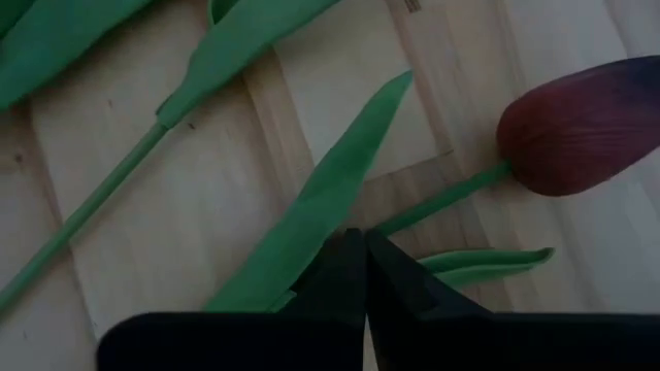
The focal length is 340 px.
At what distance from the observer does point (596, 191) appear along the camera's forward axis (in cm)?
10.2

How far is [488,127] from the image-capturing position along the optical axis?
0.346ft

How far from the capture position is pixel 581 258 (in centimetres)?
10.2

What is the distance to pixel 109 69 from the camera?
0.379 feet

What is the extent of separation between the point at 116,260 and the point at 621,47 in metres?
0.177

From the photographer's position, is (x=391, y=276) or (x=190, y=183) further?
(x=190, y=183)

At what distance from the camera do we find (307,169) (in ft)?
0.357

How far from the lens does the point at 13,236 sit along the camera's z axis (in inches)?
4.52

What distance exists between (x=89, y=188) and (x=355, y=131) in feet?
0.304

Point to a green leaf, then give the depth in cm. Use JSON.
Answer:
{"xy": [310, 221], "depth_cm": 10.5}

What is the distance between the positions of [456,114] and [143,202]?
107 mm

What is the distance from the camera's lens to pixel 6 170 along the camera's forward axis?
0.116 meters

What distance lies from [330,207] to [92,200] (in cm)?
8.0

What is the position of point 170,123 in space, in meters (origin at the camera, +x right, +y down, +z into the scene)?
(-0.053, -0.021, 0.109)

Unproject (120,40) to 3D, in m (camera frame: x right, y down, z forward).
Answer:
(-0.074, -0.051, 0.116)

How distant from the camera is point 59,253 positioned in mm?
114

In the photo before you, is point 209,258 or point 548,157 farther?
point 209,258

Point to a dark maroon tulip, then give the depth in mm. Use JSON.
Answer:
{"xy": [578, 124], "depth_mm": 82}
